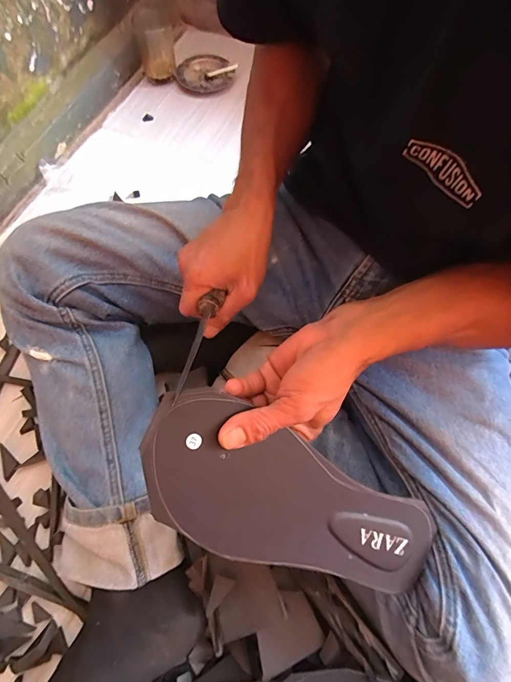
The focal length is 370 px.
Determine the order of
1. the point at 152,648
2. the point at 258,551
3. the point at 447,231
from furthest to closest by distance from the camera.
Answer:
the point at 152,648, the point at 447,231, the point at 258,551

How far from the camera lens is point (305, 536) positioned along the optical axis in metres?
0.286

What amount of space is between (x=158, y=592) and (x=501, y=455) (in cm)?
34.9

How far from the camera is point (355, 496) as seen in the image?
0.297 m

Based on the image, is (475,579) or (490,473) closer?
(475,579)

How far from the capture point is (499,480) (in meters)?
0.337

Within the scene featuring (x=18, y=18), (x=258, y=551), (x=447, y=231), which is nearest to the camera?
(x=258, y=551)

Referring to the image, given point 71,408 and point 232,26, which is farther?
point 71,408

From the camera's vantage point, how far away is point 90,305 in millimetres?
376

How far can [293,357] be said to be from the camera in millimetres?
290

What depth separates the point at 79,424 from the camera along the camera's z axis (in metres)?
0.372

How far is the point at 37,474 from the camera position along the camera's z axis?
1.455ft

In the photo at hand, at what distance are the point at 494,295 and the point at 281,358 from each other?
0.173 metres

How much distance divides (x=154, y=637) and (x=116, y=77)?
0.890 meters

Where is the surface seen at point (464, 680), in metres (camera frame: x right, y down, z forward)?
(0.154, 0.249, 0.275)

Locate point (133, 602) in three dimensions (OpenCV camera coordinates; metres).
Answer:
(-0.114, 0.243, 0.347)

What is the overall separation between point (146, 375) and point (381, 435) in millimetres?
256

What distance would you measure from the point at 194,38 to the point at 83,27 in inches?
9.93

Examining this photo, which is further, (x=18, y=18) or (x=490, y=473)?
(x=18, y=18)

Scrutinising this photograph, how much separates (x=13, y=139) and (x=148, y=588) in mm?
690

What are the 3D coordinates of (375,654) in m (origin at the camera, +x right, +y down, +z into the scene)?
(0.105, 0.273, 0.326)

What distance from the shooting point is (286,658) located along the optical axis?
331mm

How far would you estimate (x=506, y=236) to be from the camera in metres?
0.255
